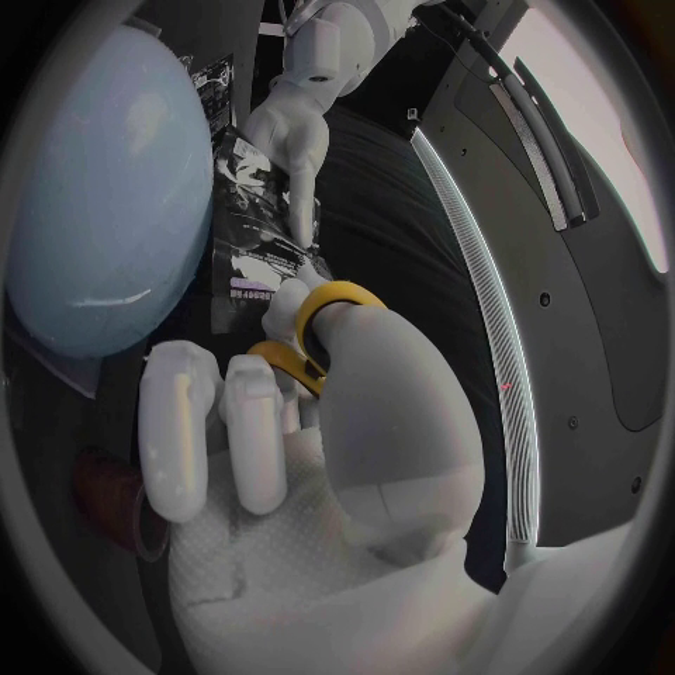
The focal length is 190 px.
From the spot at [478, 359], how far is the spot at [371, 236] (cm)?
90.0 cm.
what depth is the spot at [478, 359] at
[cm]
99.0 cm.
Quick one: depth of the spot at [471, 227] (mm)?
1220 mm.
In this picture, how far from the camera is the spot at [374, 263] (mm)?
903 mm.
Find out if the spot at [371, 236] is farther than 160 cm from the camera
No.
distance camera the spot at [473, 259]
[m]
1.217 m.
